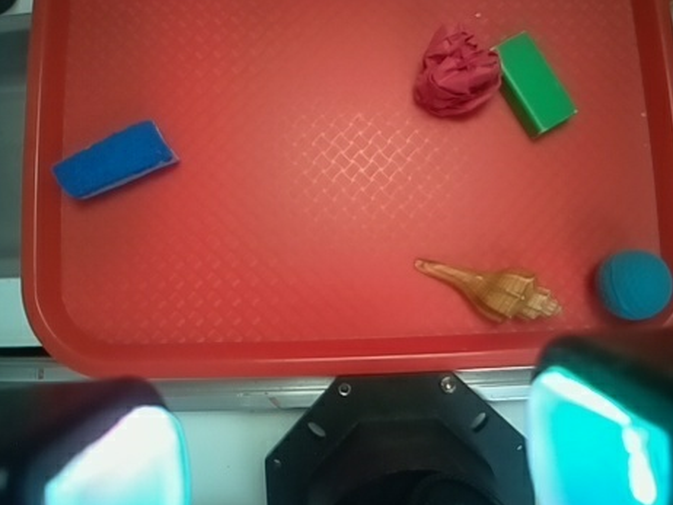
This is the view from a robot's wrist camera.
> What's the distance to pixel column 91, row 118 from the camera position? Answer in centimeters. Number only.
30.1
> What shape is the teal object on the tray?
It is round like a ball.
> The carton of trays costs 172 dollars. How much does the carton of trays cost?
172 dollars
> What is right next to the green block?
A crumpled ball of pinkish-red paper is next to the green block.
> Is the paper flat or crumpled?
Crumpled
> Give me the depth of the shell at column 497, row 291. Answer in centimeters. Number only.
26.5
